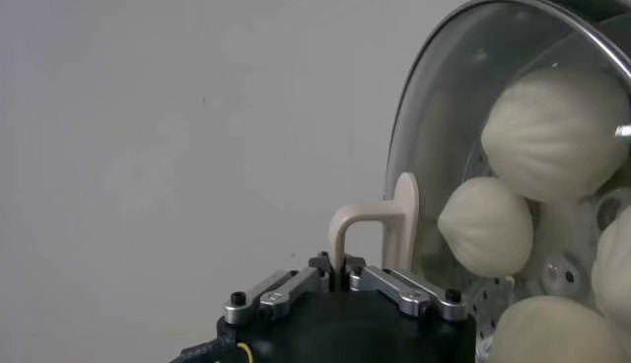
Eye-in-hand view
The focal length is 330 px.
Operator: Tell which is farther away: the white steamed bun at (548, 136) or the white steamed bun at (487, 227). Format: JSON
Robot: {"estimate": "white steamed bun at (487, 227)"}
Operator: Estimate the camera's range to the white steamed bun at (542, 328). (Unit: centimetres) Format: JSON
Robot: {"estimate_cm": 17.2}
